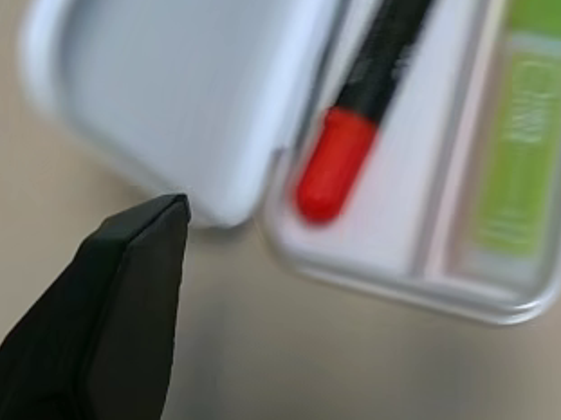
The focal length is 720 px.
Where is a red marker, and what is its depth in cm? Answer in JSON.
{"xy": [352, 121], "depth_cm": 21.0}
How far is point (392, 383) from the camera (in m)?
0.195
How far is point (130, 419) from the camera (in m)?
0.092
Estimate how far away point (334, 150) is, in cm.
20.8
